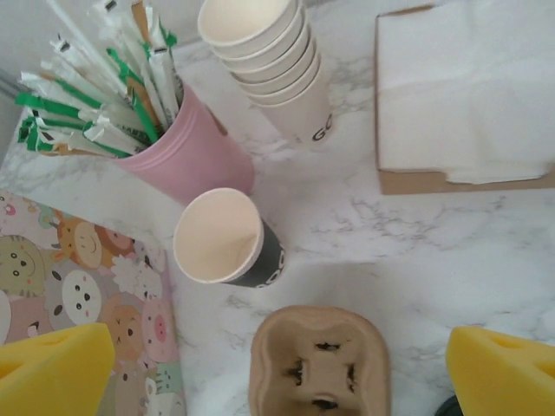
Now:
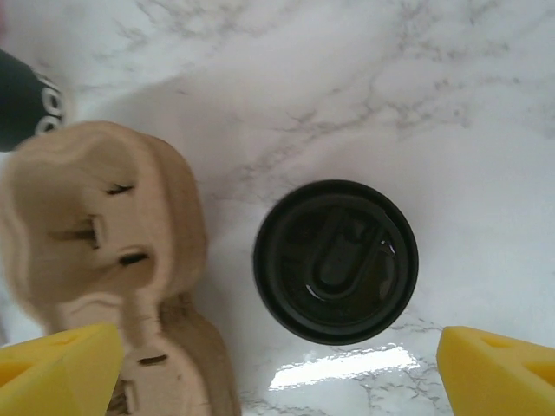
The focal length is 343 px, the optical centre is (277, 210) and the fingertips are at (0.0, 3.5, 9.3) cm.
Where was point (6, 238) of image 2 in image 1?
[259, 369]
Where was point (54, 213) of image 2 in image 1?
[284, 354]
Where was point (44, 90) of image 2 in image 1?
[281, 252]
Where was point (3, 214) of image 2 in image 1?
[260, 351]
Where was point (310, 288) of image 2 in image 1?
out of view
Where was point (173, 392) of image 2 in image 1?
out of view
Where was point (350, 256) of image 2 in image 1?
out of view
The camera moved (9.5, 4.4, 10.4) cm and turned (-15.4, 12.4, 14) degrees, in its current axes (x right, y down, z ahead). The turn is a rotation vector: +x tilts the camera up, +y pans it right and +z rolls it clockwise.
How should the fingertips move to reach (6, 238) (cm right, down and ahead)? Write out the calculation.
Same point in image 1: (259, 369)
Lens distortion: small
With the camera's turn undone = (259, 369) rotated by (15.4, -12.4, -14) degrees = (214, 278)
Parallax in x = 214 − 6 = 208 px
Pixels from centre = 214 − 277 = -63 px
Depth = (focal length × move right − pixels from centre × move ahead) ÷ parallax = (343 × 9.5 − (-63) × 10.4) ÷ 208 = (3258.5 − (-655.2)) ÷ 208 = 3913.7 ÷ 208 = 18.8 cm
Right of the camera ≈ -15.0 cm
Down from the camera ≈ 1.6 cm
Offset = (right, down, depth) − fingertips = (-15.0, 1.6, 18.8) − (0.0, 3.5, 9.3) = (-15.0, -1.9, 9.5) cm
Is that point where the fingertips would close? no
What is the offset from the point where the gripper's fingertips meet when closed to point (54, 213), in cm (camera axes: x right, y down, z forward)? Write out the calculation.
Same point in image 1: (284, 354)
Lens distortion: small
With the camera's turn undone = (284, 354) rotated by (15.4, -12.4, -14) degrees = (233, 259)
Parallax in x = 233 − 54 = 179 px
Pixels from centre = 233 − 277 = -44 px
Depth = (focal length × move right − pixels from centre × move ahead) ÷ parallax = (343 × 9.5 − (-44) × 10.4) ÷ 179 = (3258.5 − (-457.6)) ÷ 179 = 3716.1 ÷ 179 = 20.8 cm
Right of the camera ≈ -13.7 cm
Down from the camera ≈ 0.2 cm
Offset = (right, down, depth) − fingertips = (-13.7, 0.2, 20.8) − (0.0, 3.5, 9.3) = (-13.7, -3.3, 11.5) cm
Is that point where the fingertips would close? no
